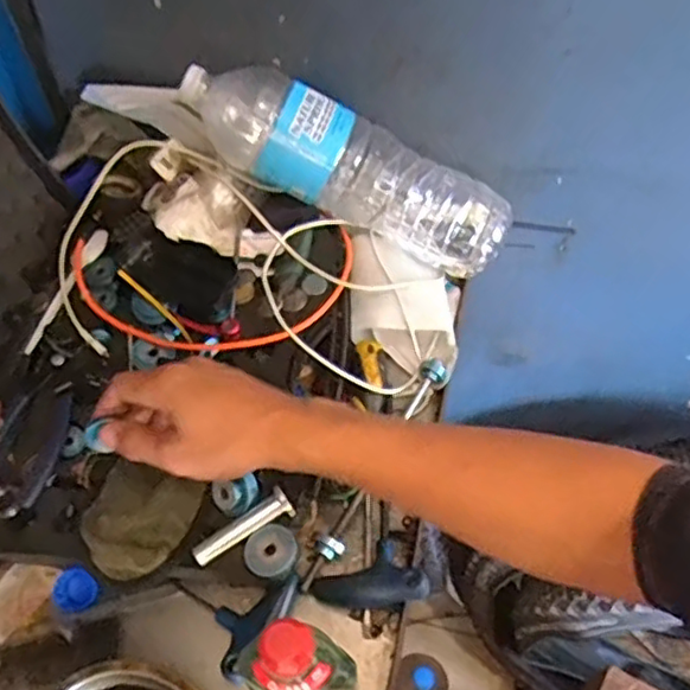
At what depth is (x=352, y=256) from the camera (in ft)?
2.209

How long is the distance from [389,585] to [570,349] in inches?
18.41

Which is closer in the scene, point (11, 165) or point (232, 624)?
point (232, 624)

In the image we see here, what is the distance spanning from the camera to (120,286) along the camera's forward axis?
0.658 meters

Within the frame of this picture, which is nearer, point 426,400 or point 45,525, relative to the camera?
point 45,525

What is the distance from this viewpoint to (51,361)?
62.6 centimetres

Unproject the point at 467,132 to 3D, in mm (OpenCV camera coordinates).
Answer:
(111, -193, 666)

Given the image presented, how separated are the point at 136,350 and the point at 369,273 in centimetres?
21.4

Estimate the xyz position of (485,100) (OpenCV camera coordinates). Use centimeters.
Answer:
(12.2, -21.3, 63.9)

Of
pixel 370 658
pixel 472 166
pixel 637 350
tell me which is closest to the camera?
pixel 370 658

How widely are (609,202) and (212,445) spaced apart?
45.3 cm

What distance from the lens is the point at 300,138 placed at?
0.605m

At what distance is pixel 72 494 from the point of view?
57.2 cm

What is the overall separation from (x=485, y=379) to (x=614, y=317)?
0.210 metres

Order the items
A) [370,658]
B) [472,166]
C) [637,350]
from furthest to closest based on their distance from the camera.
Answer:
[637,350]
[472,166]
[370,658]

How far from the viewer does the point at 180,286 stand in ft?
2.114

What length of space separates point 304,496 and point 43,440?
222 mm

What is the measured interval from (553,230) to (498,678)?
909 millimetres

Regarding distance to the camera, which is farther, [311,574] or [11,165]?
[11,165]

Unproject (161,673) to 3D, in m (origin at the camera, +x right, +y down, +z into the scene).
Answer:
(-0.129, 0.231, 0.516)

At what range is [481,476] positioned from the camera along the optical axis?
431 millimetres

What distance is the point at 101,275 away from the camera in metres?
0.666

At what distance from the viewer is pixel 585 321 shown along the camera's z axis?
33.41 inches
